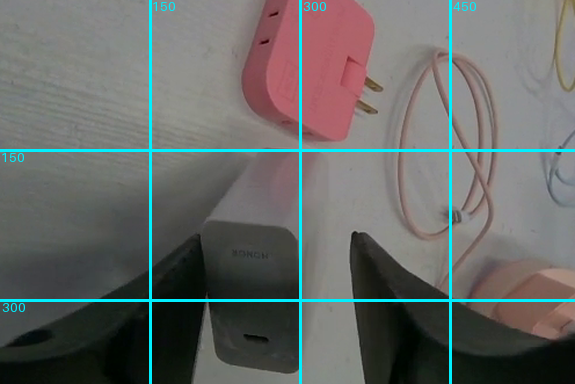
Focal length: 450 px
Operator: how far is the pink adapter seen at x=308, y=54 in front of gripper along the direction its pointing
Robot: 3.1 in
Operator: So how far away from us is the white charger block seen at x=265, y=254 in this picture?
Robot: 4.9 in
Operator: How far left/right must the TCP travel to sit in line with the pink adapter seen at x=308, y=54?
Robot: right by 0.4 in
